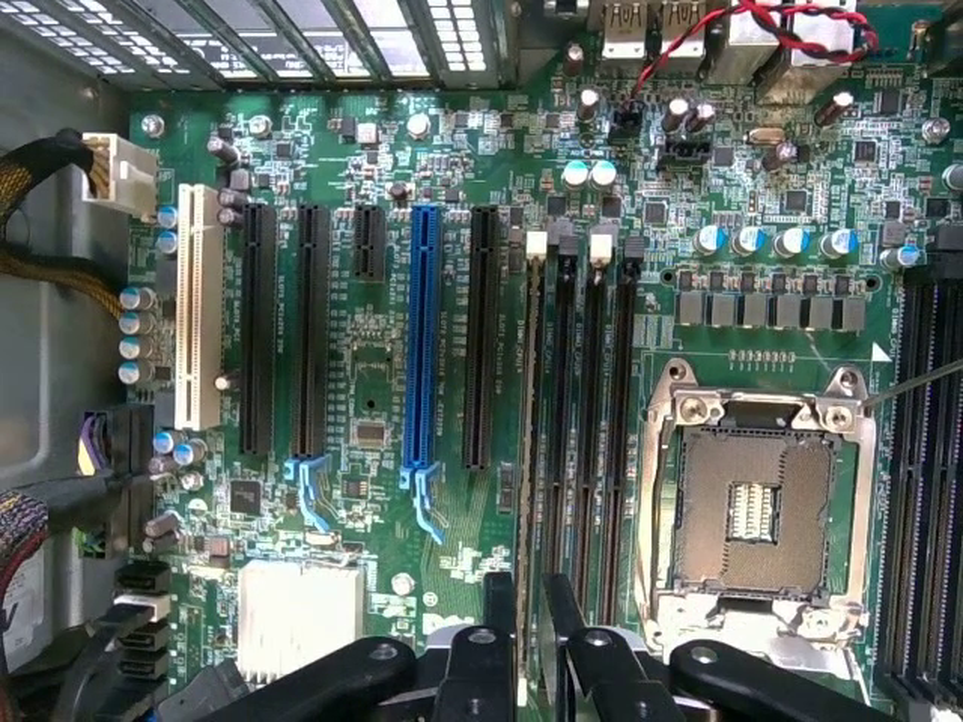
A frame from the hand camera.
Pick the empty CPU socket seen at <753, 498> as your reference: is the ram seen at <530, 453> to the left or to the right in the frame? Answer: left
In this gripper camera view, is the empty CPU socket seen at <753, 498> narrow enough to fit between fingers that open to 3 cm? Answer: No
